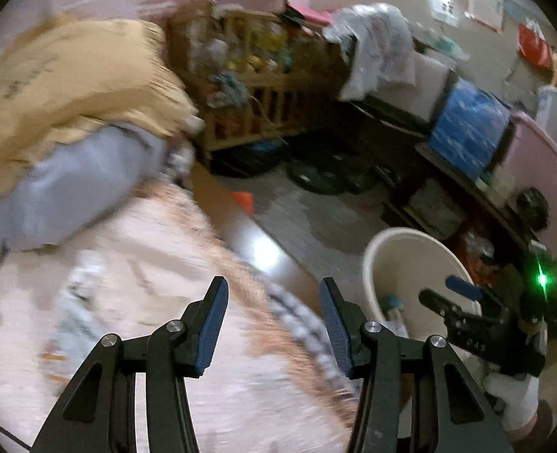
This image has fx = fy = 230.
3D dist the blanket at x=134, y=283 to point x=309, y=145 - 125.5 centimetres.
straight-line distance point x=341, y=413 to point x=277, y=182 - 109.8 centimetres.
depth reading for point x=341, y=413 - 16.7 centimetres.
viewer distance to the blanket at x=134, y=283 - 24.4 centimetres.
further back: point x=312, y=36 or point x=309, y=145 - Point x=309, y=145.
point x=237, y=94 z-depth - 78.6 centimetres.
